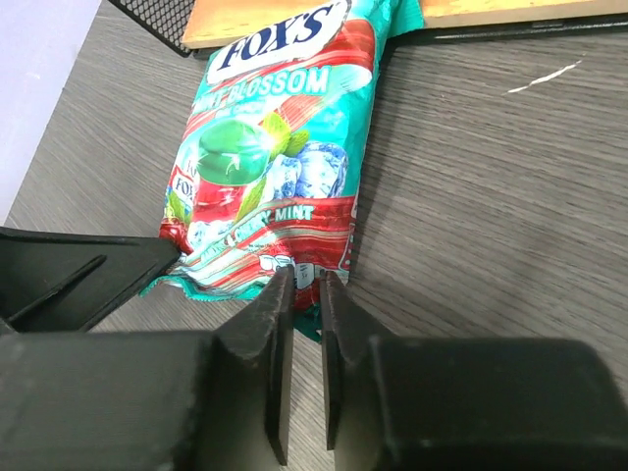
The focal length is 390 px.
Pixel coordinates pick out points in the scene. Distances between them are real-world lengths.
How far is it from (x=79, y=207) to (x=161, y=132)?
106mm

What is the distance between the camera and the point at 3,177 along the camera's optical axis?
42.8 cm

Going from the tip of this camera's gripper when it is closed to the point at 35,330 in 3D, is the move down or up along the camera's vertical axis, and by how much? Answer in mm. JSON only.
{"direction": "down", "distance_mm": 23}

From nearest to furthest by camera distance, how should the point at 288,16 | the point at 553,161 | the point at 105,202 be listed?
the point at 553,161 < the point at 288,16 < the point at 105,202

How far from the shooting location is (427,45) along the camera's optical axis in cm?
16.7

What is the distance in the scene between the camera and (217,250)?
0.174m

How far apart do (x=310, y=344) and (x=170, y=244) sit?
0.093m

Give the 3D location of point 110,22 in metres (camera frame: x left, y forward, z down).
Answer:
(0.193, 0.358, -0.201)

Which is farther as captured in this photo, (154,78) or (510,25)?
(154,78)

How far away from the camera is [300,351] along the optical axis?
6.68 inches

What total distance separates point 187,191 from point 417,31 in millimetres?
131

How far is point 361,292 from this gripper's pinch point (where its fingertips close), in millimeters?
25

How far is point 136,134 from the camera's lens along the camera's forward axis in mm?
288

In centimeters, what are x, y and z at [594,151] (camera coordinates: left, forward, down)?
(-9.2, 12.5, -2.7)

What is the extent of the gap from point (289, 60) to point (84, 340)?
0.491 ft

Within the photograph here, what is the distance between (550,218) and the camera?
0.128 meters

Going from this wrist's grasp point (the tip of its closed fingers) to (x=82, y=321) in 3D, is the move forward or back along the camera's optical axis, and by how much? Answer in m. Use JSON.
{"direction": "forward", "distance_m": 0.025}

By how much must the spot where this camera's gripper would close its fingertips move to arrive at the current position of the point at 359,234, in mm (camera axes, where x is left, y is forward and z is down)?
(-22, 17, -18)

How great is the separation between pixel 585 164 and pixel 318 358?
0.403 ft

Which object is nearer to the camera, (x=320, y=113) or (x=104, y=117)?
(x=320, y=113)

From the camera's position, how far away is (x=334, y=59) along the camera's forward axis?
0.146 meters

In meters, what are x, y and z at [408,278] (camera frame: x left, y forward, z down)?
(-0.036, 0.150, 0.017)

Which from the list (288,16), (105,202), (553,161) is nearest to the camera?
(553,161)

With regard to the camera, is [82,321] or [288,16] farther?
[288,16]

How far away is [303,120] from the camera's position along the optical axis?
14.8 cm

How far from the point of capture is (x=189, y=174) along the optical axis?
18.9cm

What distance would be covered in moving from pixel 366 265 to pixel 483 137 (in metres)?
0.067
